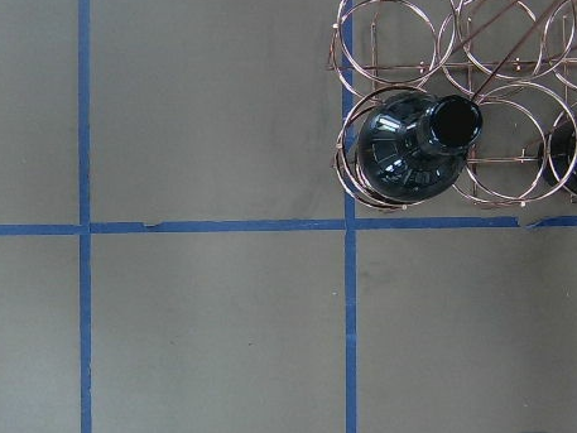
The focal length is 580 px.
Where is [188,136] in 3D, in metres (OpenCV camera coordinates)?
(-0.092, -0.073, 0.541)

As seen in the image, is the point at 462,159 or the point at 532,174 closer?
the point at 462,159

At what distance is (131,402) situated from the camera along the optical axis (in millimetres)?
537

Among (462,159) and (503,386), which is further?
(503,386)

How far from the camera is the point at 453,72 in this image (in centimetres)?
53.8

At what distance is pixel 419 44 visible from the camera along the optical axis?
0.539 m

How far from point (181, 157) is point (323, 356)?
0.742ft

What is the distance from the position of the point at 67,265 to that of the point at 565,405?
1.560 ft

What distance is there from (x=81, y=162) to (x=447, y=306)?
36.2 centimetres

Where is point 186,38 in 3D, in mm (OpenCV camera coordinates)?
(-94, -164, 543)

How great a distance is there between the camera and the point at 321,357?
53.4 centimetres

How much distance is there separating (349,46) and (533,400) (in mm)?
368

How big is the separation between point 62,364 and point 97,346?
0.037 meters

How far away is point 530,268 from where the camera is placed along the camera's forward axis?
1.739 feet

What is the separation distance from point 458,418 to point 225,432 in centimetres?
21.5

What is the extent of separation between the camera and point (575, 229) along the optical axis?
0.530 metres

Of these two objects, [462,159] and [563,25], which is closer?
[462,159]

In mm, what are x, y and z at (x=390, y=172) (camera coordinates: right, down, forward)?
(64, -28, 365)

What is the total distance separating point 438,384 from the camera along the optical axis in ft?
1.739

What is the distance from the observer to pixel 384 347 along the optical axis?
0.532 m

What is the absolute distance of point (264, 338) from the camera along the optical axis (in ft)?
1.757
